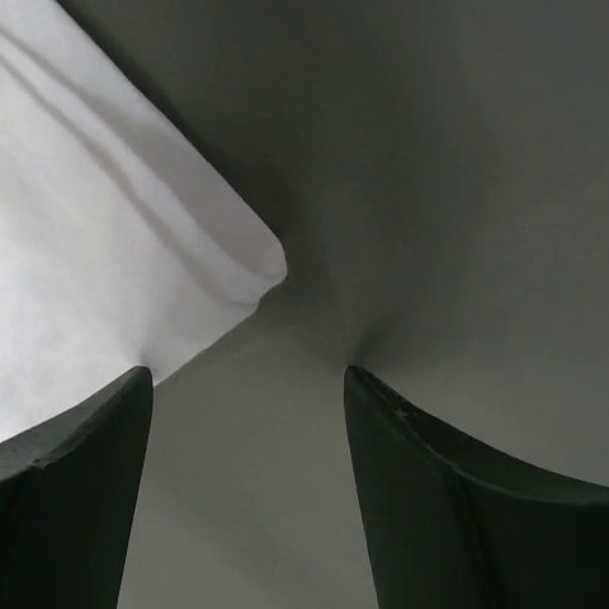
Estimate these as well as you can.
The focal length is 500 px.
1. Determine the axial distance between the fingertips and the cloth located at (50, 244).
Still 2.9 centimeters.
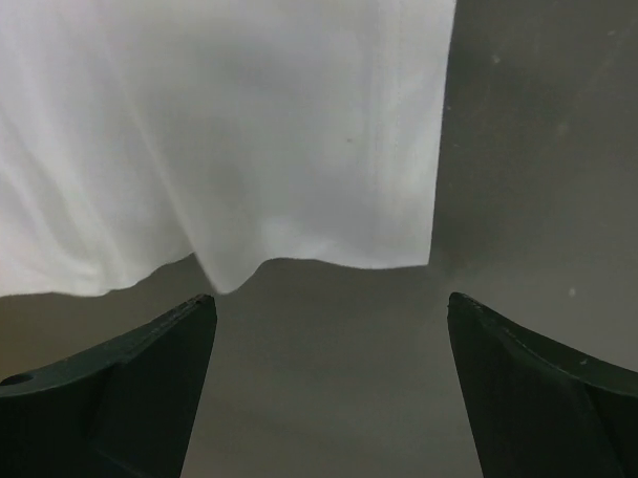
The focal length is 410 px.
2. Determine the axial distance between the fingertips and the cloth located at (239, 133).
Still 4.0 centimeters.
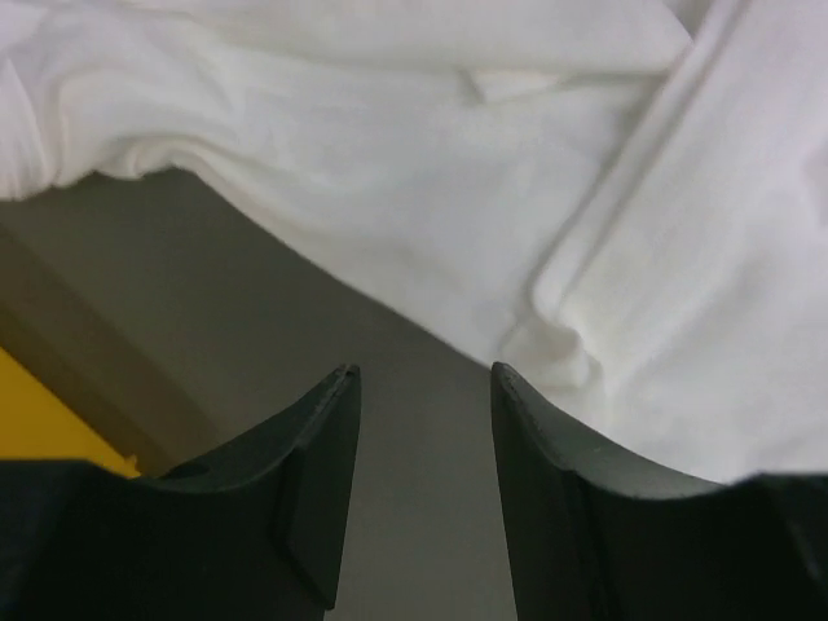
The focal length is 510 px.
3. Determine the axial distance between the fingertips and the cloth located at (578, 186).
Still 7.5 centimeters.
